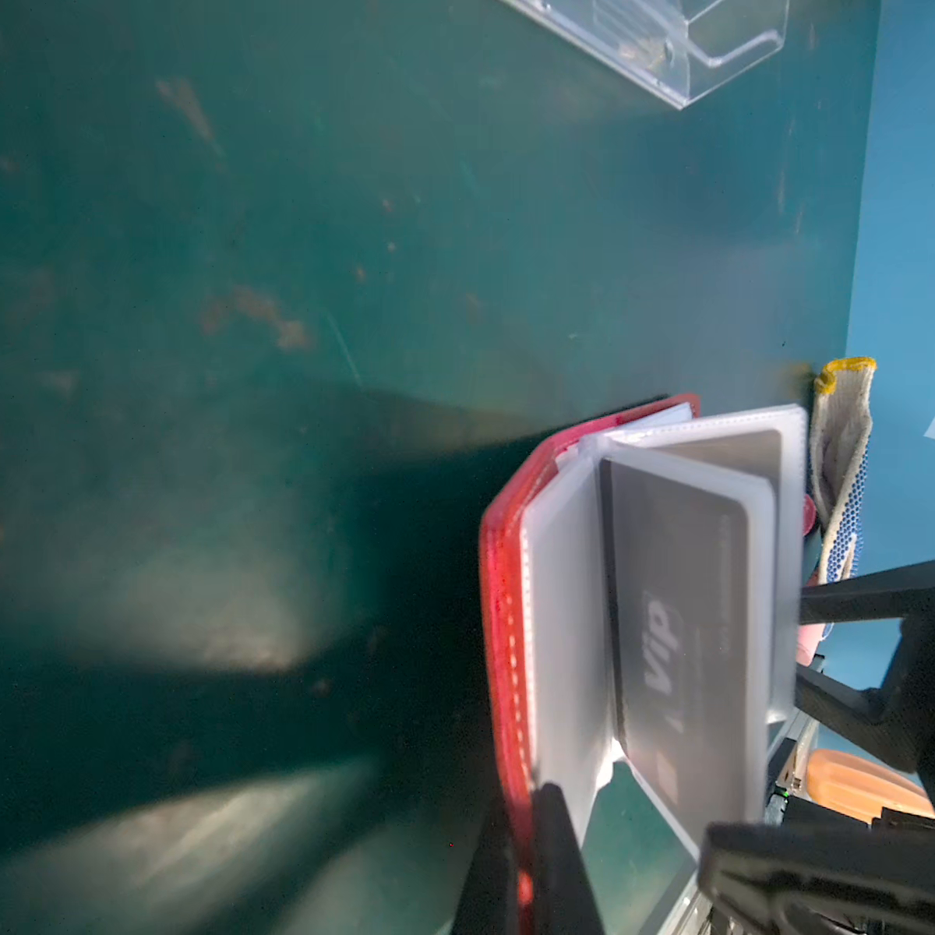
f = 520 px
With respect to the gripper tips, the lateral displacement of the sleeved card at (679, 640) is 3 centimeters to the right.
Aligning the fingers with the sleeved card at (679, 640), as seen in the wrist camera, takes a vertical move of 1 centimeter up.
